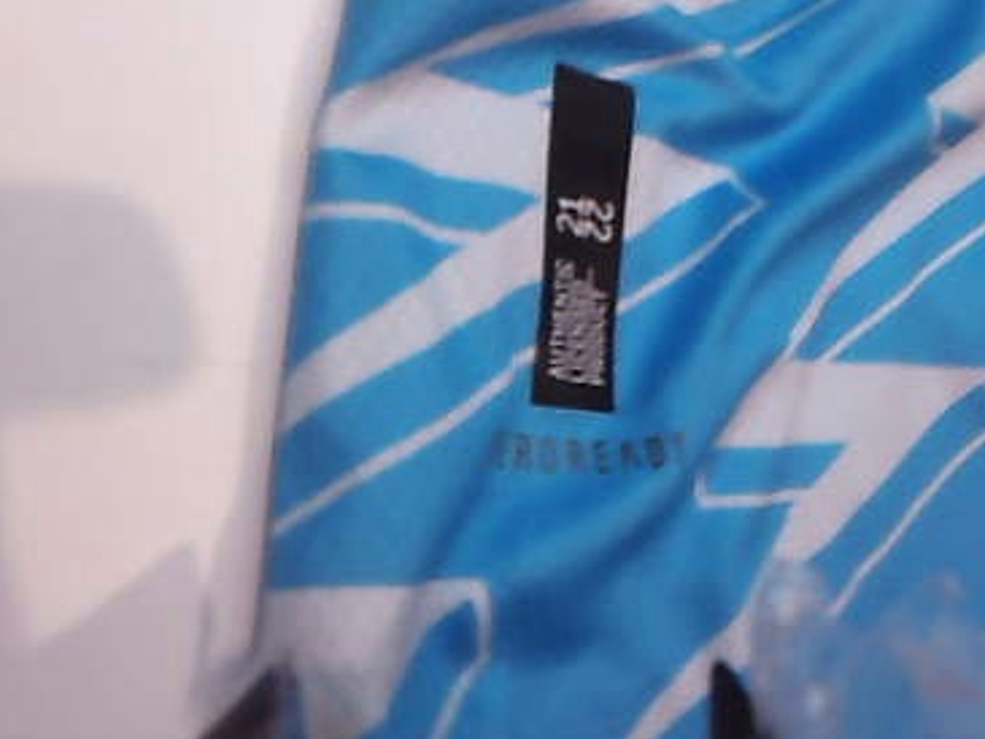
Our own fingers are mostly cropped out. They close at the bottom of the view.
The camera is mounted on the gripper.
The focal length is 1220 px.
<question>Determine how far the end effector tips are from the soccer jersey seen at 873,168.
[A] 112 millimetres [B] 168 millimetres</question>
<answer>B</answer>
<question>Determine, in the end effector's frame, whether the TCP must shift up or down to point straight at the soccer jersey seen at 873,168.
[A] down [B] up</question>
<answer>A</answer>
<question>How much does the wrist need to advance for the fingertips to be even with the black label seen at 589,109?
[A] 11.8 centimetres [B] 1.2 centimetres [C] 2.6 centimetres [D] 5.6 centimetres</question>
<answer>A</answer>
